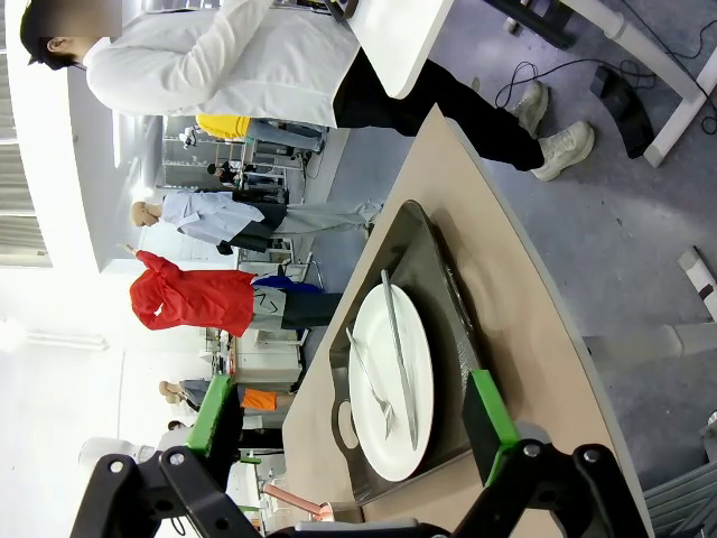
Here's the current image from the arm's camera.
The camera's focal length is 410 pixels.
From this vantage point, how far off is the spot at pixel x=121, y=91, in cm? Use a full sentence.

Seen from the camera, the spot at pixel x=121, y=91 lies at a depth of 74.8 centimeters.

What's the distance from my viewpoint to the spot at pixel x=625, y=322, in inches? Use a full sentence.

The z-distance from the camera to the spot at pixel x=625, y=322 is 39.5 inches.

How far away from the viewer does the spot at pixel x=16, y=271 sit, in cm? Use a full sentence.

The spot at pixel x=16, y=271 lies at roughly 396.4 centimeters from the camera.

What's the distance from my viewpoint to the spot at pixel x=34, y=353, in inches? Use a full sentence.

The camera sees the spot at pixel x=34, y=353 at a depth of 169.1 inches.

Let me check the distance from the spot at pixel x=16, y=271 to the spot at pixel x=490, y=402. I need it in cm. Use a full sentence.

The straight-line distance between the spot at pixel x=16, y=271 and the spot at pixel x=490, y=402 is 597.2 centimeters.

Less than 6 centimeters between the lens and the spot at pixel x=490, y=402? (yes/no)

No

